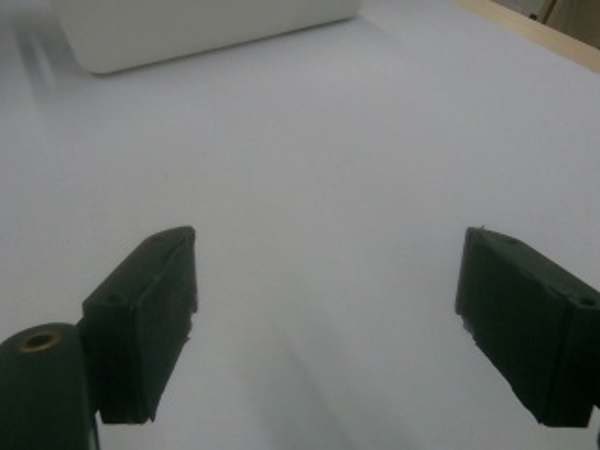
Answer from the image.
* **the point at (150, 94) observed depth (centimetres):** 29.9
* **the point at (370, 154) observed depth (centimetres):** 26.5
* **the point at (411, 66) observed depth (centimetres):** 34.2
